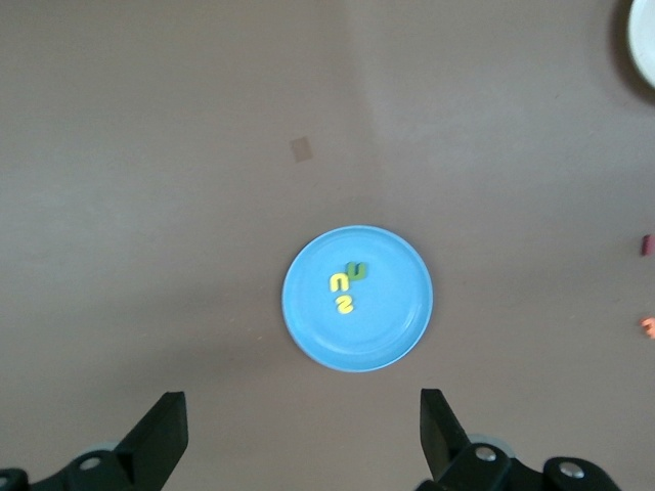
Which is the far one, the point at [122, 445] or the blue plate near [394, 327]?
blue plate near [394, 327]

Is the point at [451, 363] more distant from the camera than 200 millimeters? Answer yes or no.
Yes.

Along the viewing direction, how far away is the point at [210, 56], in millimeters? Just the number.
512

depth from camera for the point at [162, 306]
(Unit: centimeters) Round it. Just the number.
55

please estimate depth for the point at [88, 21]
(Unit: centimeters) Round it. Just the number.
50

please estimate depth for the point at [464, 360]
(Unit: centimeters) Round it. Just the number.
56

